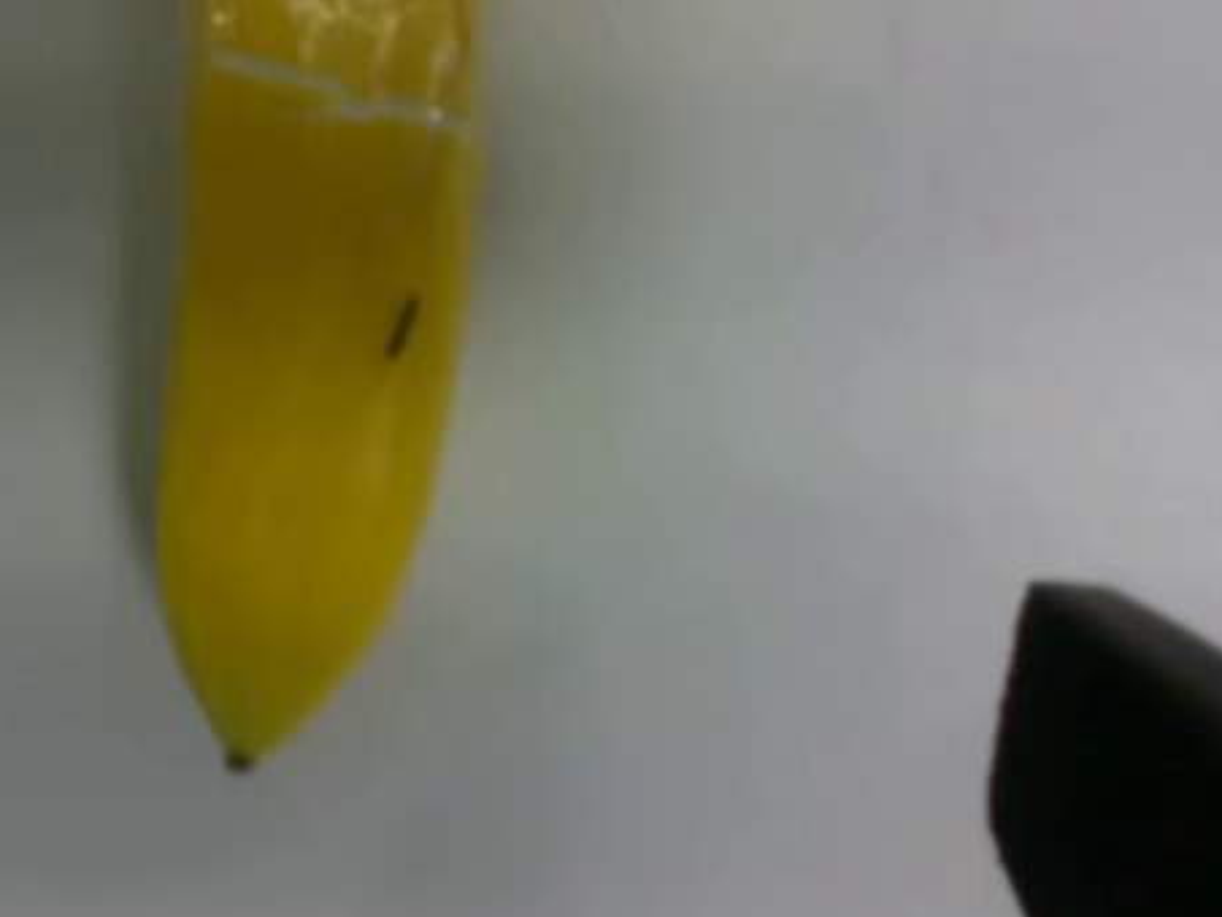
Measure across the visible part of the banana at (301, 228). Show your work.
True size ~ 3.1 cm
Edge pixels: (188, 231), (472, 226)
Size in pixels = sqrt((472 - 188)**2 + (231 - 226)**2) = 284 px
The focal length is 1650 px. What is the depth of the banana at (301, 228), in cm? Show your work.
Depth = focal length * true size / size in pixels = 1650 * 3.1 / 284 = 18.0 cm
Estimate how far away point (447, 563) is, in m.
0.211
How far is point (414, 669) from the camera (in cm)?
21.4
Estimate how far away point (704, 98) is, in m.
0.196
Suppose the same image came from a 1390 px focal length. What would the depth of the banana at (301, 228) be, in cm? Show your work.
Depth = focal length * true size / size in pixels = 1390 * 3.1 / 284 = 15.2 cm
